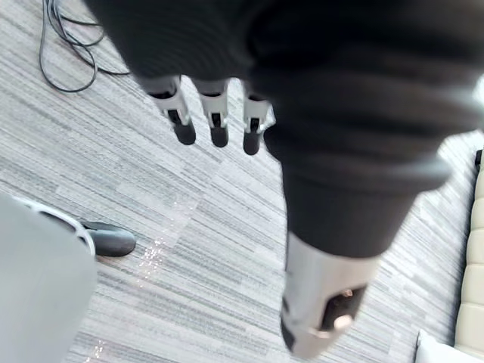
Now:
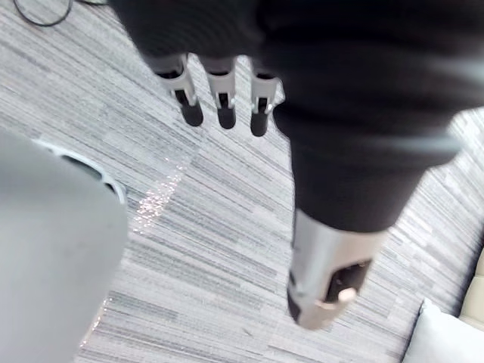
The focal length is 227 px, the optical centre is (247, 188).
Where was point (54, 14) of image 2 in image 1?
[78, 82]
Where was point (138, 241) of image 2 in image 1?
[145, 288]
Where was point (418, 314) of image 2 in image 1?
[416, 347]
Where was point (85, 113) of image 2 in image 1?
[102, 166]
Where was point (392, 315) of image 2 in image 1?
[393, 350]
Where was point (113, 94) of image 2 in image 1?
[128, 149]
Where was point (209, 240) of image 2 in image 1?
[214, 283]
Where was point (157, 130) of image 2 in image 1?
[167, 179]
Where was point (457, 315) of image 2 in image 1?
[452, 345]
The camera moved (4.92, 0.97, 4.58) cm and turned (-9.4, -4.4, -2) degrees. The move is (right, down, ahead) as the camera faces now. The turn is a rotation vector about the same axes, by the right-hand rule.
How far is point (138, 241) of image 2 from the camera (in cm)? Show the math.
In image 1: (145, 288)
Lens distortion: small
Corrected for the turn = (145, 288) rotated by (9.4, 4.4, 2) degrees = (168, 241)
Parallax in x = 168 - 138 = 30 px
Pixels from centre = 168 - 247 = -79 px
Depth = (focal length × move right - pixels from centre × move ahead) / parallax = (227 × 4.92 - (-79) × 4.58) / 30 = (1116.84 - (-361.82)) / 30 = 1478.66 / 30 = 49.3 cm
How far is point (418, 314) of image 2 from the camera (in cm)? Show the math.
In image 1: (416, 347)
Lens distortion: small
Corrected for the turn = (416, 347) rotated by (9.4, 4.4, 2) degrees = (421, 310)
Parallax in y = 310 - 314 = -4 px, too small to triangulate
Depth by eye ≈ 84.4 cm
